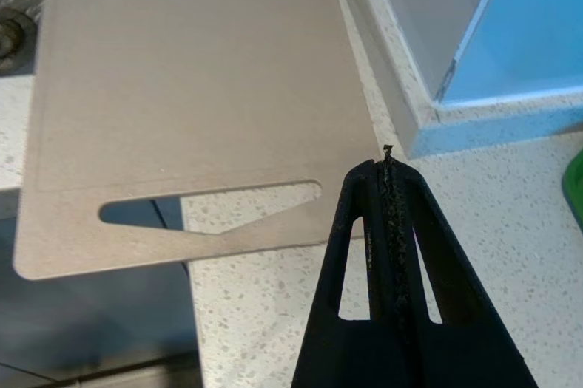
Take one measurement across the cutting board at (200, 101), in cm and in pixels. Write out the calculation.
True size ≈ 23.5 cm
Endpoints: (32, 101), (365, 101)
Size in the image = 365 - 32 = 333 px
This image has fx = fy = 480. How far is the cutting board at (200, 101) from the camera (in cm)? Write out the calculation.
Distance from the camera = focal length × true size / size in the image = 480 × 23.5 / 333 = 33.9 cm
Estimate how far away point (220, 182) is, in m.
0.31
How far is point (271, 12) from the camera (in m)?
0.39
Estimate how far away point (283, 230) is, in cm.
30.4
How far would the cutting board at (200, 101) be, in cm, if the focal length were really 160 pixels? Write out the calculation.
Distance from the camera = focal length × true size / size in the image = 160 × 23.5 / 333 = 11.3 cm
